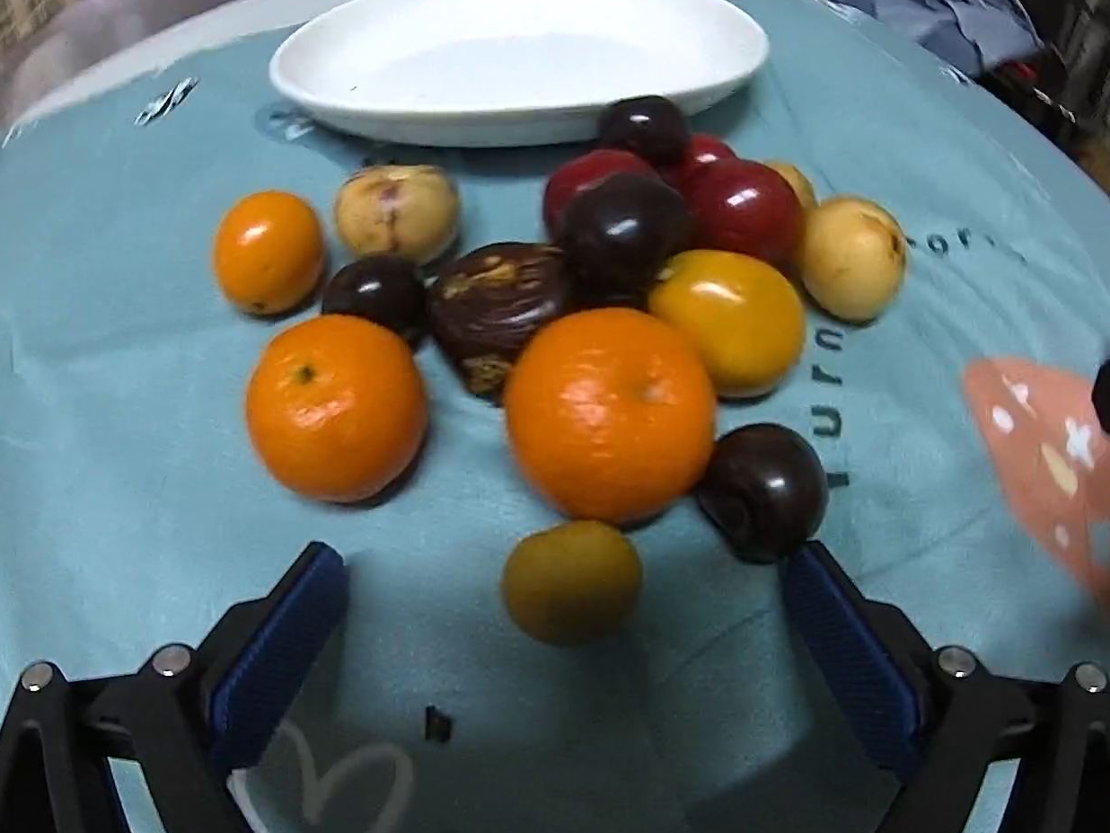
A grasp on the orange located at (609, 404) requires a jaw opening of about 4.3 centimetres.
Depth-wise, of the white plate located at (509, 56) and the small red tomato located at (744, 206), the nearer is the small red tomato.
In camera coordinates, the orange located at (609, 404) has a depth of 10.4 centimetres.
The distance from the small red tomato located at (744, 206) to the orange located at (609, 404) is 8.0 centimetres.
